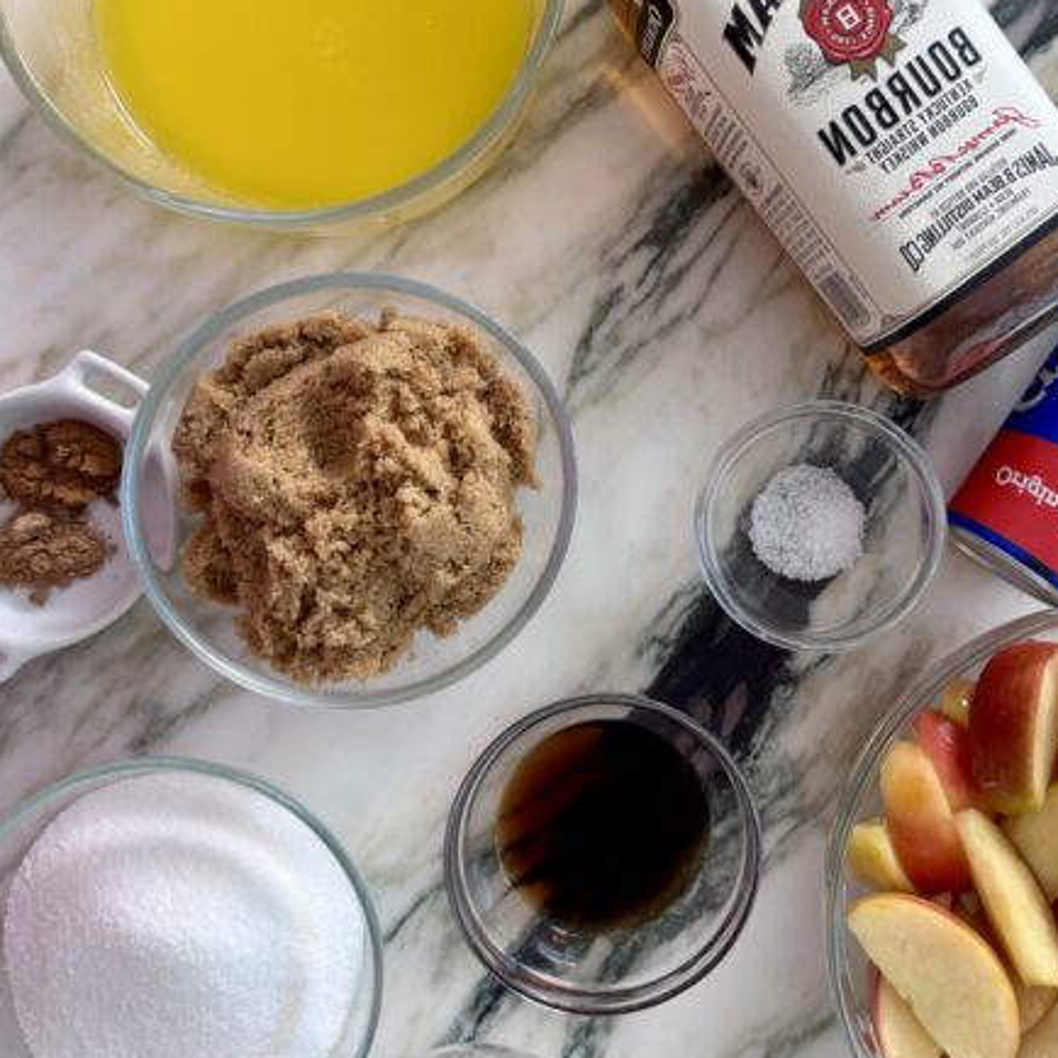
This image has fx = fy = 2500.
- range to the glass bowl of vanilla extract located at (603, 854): 79.9 cm
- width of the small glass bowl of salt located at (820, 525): 8.0 cm
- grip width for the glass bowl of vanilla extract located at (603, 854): 9.8 cm
